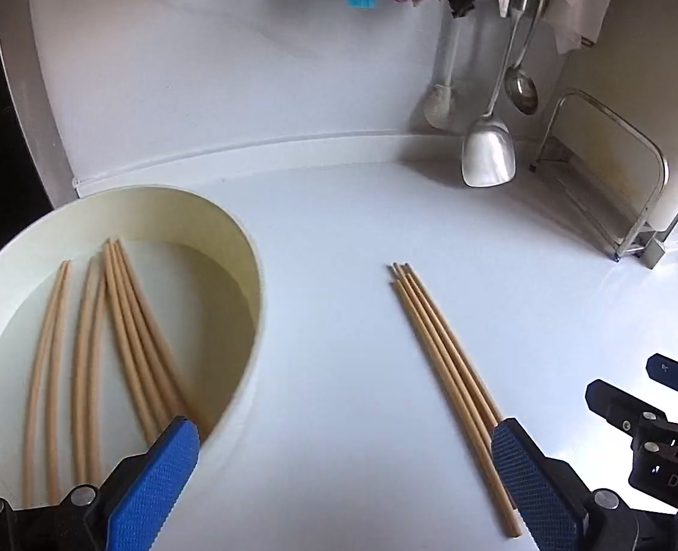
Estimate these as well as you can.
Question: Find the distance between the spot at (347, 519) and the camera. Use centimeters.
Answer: Maybe 19.3cm.

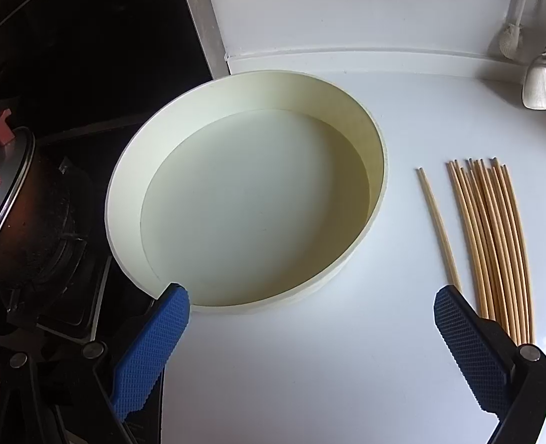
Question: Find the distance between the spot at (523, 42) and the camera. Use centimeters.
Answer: Maybe 31.2cm.

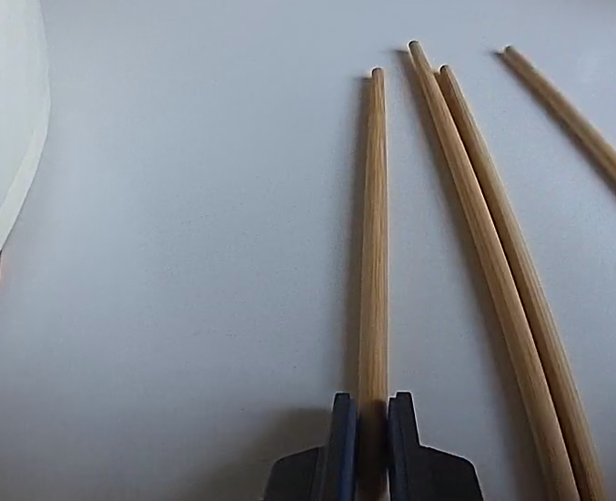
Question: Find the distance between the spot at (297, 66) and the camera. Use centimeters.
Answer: Maybe 20.9cm.

